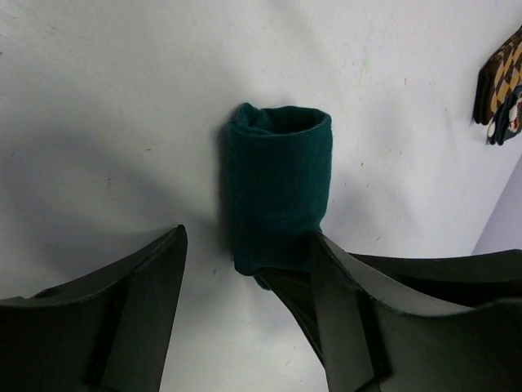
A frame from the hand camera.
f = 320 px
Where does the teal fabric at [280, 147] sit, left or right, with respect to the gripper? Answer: right
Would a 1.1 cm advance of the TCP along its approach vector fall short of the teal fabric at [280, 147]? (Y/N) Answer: Y
